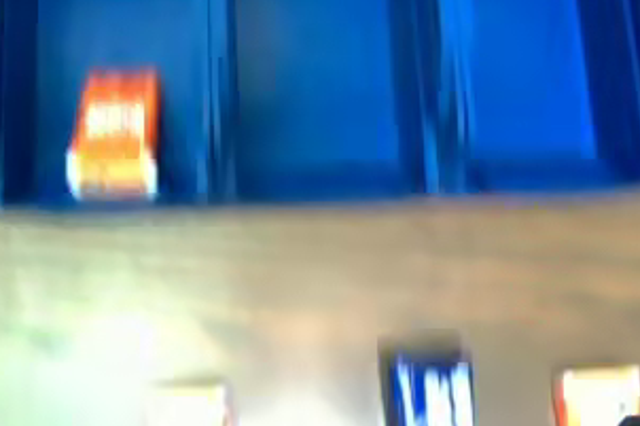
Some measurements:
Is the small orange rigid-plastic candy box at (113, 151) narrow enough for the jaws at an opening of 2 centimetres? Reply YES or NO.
NO

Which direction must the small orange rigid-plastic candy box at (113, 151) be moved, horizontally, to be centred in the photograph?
Right

